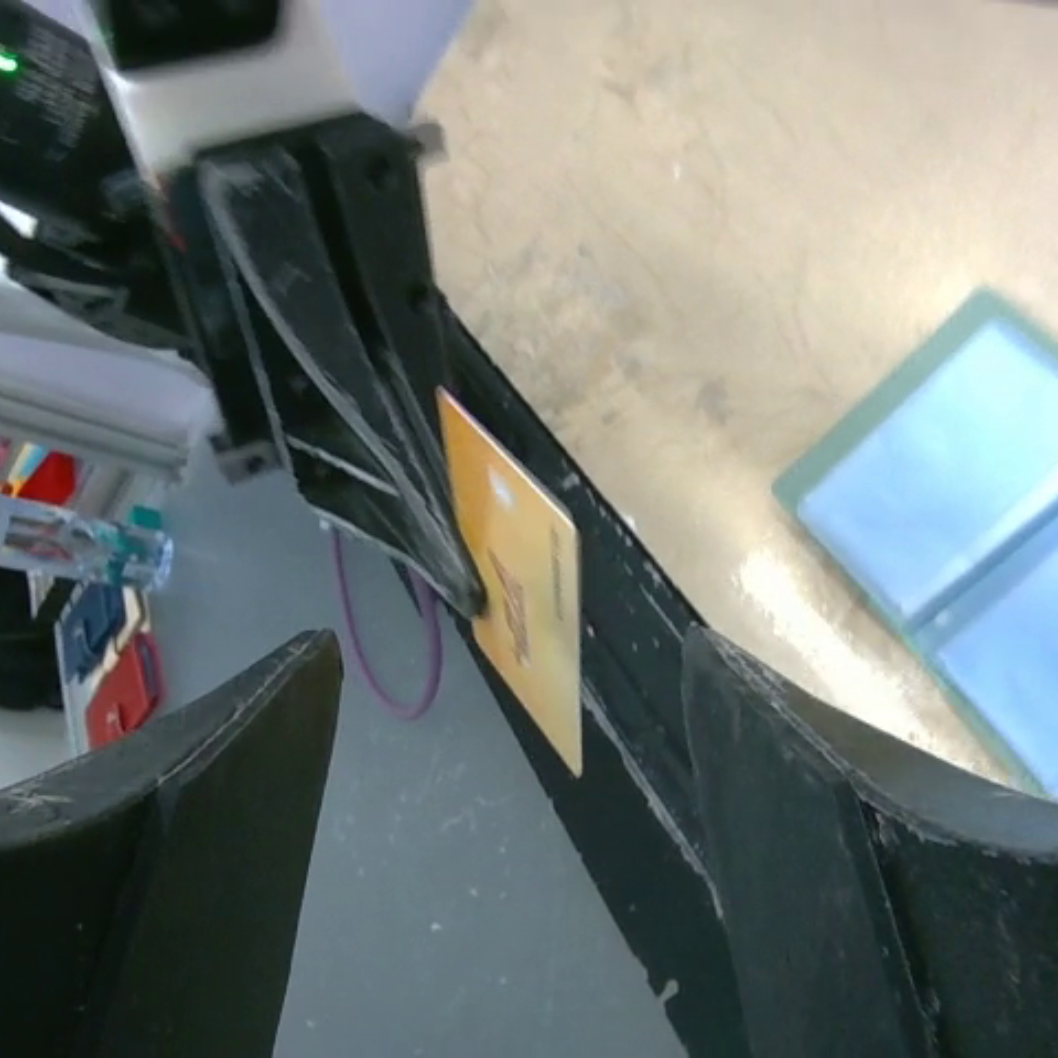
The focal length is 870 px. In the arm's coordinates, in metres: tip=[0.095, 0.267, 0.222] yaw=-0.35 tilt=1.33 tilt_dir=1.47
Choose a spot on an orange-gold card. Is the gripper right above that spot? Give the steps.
Orange-gold card: at (519, 530)
Spot straight below the gripper: (960, 747)
Gap right in the picture: about -0.014 m
Gap up in the picture: about 0.030 m
Picture right, in the arm's axes = (cos(yaw), sin(yaw)) = (cos(-0.35), sin(-0.35)) = (0.939, -0.343)
Picture up, in the arm's axes = (-sin(yaw), cos(yaw)) = (0.343, 0.939)
Move = gap right * picture right + gap up * picture up = -0.014 * (0.939, -0.343) + 0.030 * (0.343, 0.939) = (-0.003, 0.033) m
New position = tip + move = (0.095, 0.267) + (-0.003, 0.033) = (0.092, 0.300) m
Length of the move = sqrt((-0.003)^2 + 0.033^2) = 0.033 m
Lined up (within 0.02 m)? 0.033 >= 0.02, so no
